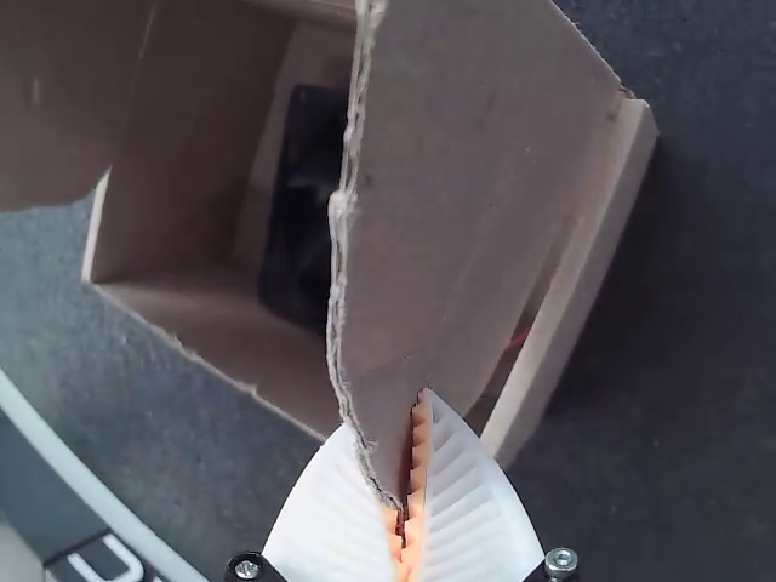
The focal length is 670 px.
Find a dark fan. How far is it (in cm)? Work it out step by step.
Pixel: (302, 205)
Edges: (290, 321), (314, 86)
Apparent size = sqrt((314 - 290)^2 + (321 - 86)^2) = 236 px
True size: about 9.8 cm
Distance from the camera = focal length * true size / apparent size = 670 * 9.8 / 236 = 27.8 cm
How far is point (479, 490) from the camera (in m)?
0.117
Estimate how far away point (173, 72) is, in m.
0.233
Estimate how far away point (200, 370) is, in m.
0.343
